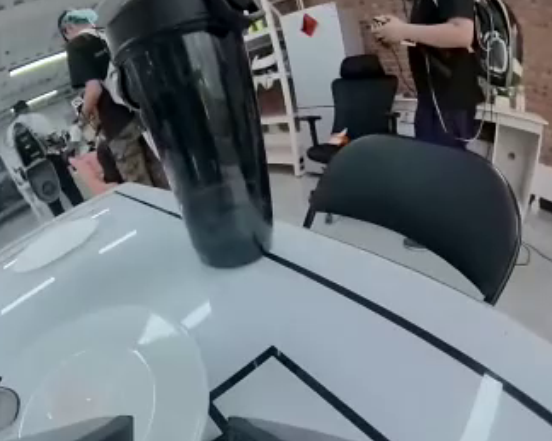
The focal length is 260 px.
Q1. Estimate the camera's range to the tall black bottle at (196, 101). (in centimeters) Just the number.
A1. 13.8

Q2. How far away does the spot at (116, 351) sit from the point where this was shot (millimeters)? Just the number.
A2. 118

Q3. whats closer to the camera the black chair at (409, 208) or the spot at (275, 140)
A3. black chair at (409, 208)

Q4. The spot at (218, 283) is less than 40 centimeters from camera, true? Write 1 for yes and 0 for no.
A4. 1

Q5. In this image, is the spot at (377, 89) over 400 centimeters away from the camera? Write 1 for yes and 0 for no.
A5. 0

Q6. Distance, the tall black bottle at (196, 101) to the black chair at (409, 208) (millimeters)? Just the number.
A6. 456

